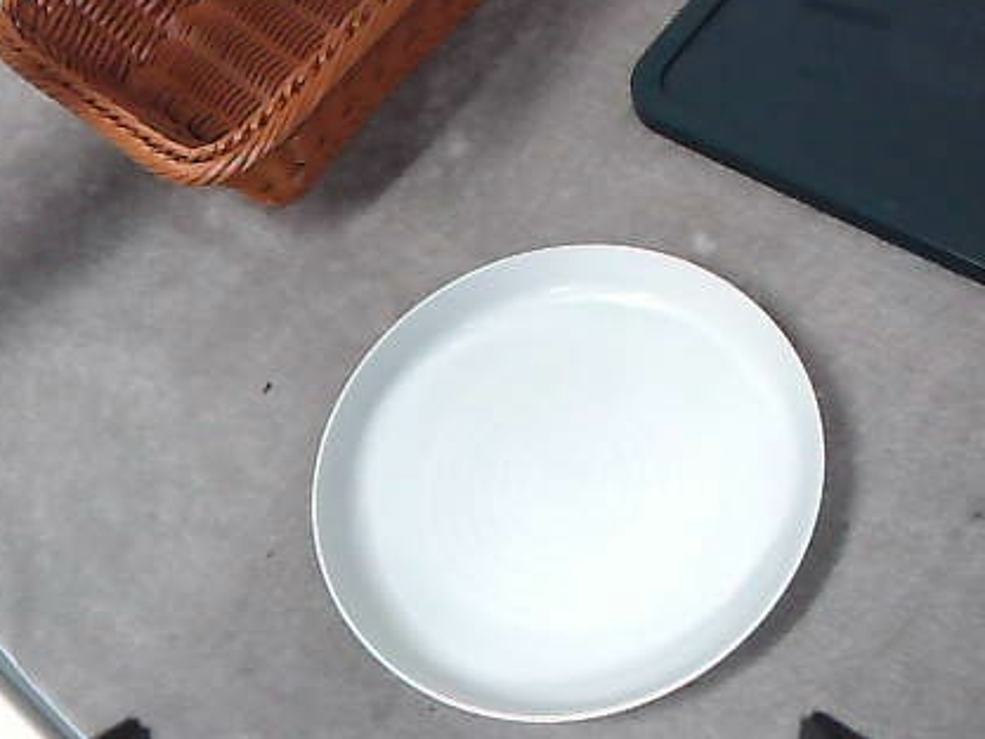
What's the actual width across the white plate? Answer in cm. 18.4 centimeters
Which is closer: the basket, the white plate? The white plate is closer.
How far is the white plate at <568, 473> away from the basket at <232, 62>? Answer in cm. That's roughly 29.1 centimeters.
